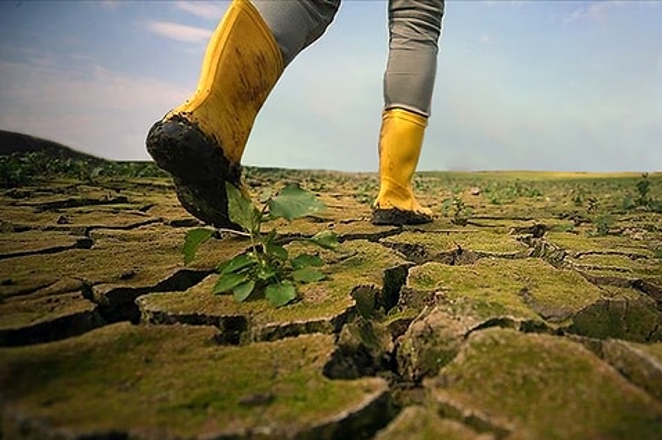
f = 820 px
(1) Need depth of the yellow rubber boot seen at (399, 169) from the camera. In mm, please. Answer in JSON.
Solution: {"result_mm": 1859}
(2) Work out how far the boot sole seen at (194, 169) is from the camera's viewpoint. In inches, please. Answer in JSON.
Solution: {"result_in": 54.9}
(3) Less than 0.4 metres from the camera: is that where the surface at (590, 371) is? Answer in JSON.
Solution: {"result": false}
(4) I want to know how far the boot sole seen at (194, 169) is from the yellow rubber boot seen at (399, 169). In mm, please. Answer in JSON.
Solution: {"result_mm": 581}
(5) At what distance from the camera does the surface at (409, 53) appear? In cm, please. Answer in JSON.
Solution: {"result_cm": 180.7}
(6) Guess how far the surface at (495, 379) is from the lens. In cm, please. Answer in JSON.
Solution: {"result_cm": 91.5}
